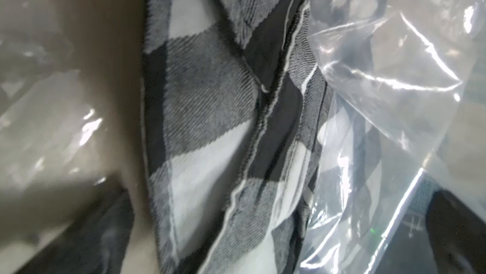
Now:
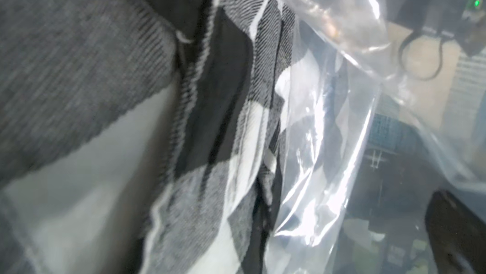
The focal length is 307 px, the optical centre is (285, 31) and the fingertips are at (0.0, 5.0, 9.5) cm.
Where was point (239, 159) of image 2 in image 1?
[285, 185]
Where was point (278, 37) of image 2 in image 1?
[322, 95]
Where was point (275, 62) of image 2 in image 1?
[318, 114]
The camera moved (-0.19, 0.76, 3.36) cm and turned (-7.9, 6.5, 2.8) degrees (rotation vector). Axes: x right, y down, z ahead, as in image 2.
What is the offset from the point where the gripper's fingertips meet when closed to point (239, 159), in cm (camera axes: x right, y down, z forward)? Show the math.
In image 1: (285, 185)
Lens distortion: small, but non-square pixels can throw off triangulation
Depth ≈ 9.4 cm
Right of the camera ≈ -1.4 cm
Down from the camera ≈ 3.7 cm
Offset = (right, down, depth) - fingertips = (-1.4, 3.7, 9.4) - (0.0, 5.0, 9.5) = (-1.4, -1.3, -0.1) cm
Would closing now pinch that exact spot? maybe
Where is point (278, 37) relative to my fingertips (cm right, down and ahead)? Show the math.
In image 1: (322, 95)
Lens distortion: small, but non-square pixels can throw off triangulation
Depth ≈ 11.7 cm
Right of the camera = (x - centre x) × depth / focal length = (278 - 285) × 11.7 / 307 = -0.3 cm
Down from the camera = (y - centre y) × depth / focal length = (37 - 31) × 11.7 / 307 = 0.2 cm
Offset = (right, down, depth) - fingertips = (-0.3, 0.2, 11.7) - (0.0, 5.0, 9.5) = (-0.3, -4.8, 2.2) cm
Would closing now pinch that exact spot? no
